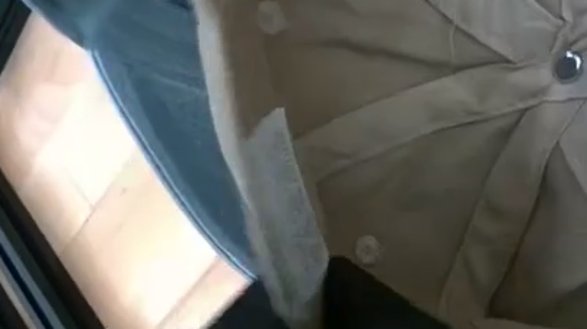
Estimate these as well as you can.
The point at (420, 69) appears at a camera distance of 5.9 inches.
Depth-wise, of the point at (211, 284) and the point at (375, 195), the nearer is the point at (375, 195).
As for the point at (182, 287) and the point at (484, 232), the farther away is the point at (182, 287).
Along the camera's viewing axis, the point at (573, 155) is 5.5 inches out.
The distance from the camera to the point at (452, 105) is 5.6 inches.
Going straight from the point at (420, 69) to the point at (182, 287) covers 5.2 inches.
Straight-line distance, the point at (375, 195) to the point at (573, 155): 2.2 inches.
